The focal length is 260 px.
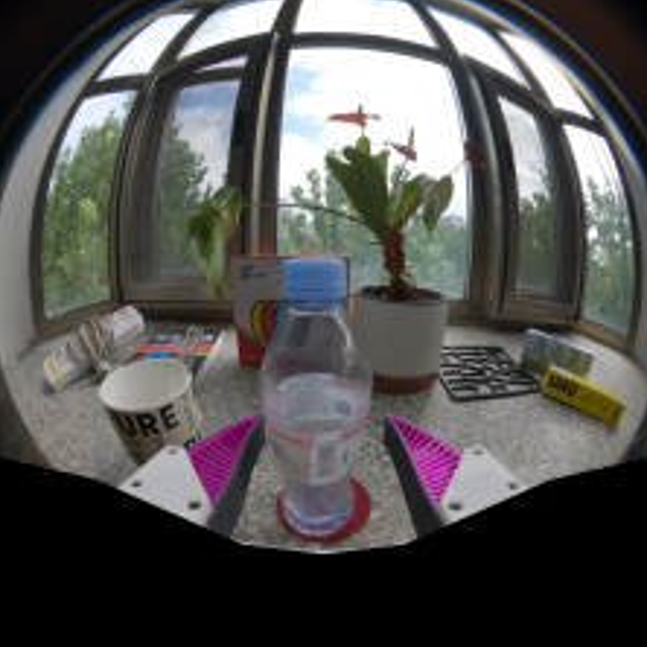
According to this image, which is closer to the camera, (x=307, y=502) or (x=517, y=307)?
(x=307, y=502)

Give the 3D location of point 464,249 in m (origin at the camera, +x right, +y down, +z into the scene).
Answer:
(0.465, -0.244, 0.721)

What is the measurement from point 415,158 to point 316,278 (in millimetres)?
349

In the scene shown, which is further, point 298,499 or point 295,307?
point 298,499

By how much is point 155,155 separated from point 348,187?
0.839 m

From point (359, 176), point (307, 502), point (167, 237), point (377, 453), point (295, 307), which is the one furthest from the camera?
point (167, 237)

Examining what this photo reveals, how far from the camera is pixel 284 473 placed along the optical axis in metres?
0.138

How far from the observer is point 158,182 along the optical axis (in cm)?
66.6

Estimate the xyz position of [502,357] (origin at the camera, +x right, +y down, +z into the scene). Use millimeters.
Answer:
(439, 82, 506)

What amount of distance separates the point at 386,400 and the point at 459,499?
1.077ft

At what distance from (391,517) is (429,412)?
0.194 m

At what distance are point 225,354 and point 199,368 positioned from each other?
0.384 ft

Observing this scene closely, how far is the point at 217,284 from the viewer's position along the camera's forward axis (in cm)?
39.8

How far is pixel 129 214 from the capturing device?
66.5cm

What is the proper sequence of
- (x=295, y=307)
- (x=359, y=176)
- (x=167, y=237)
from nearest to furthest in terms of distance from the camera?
(x=295, y=307) → (x=359, y=176) → (x=167, y=237)

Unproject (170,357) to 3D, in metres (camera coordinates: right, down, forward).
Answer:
(-0.312, 0.069, 0.451)

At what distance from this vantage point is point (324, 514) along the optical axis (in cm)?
15.0

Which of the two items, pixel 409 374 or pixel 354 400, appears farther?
pixel 409 374

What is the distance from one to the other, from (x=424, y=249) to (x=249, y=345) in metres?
0.589

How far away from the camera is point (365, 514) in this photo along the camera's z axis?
18.5 cm

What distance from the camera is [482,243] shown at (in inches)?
26.80

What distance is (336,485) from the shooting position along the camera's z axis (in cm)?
14.0

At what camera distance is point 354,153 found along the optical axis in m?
0.284
